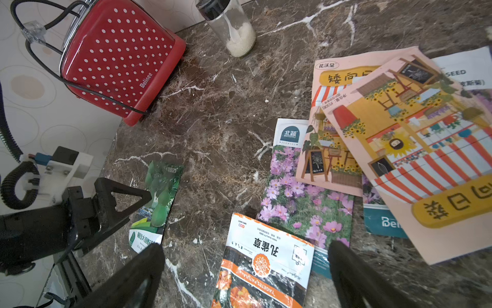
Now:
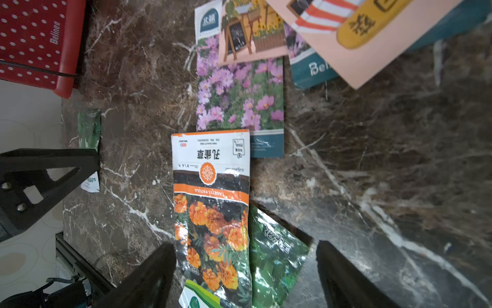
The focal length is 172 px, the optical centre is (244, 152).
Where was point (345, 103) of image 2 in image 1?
[411, 261]
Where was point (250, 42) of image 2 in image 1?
[328, 172]
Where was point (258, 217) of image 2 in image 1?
out of view
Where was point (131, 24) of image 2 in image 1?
[212, 97]
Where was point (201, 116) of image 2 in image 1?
[265, 208]
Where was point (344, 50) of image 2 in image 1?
[418, 223]
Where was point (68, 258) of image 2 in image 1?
[69, 274]
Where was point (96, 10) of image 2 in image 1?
[183, 71]
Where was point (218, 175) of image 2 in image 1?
[272, 271]
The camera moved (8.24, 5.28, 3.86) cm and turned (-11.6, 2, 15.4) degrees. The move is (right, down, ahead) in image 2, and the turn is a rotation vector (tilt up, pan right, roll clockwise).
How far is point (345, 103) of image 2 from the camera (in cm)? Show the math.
Same point in image 1: (411, 261)
Lens distortion: small, but non-square pixels can throw off triangulation
Estimated depth ≈ 13.6 cm
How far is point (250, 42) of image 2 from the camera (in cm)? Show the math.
Same point in image 1: (328, 172)
Lens distortion: small, but non-square pixels can throw off triangulation
Estimated depth ≈ 16.5 cm
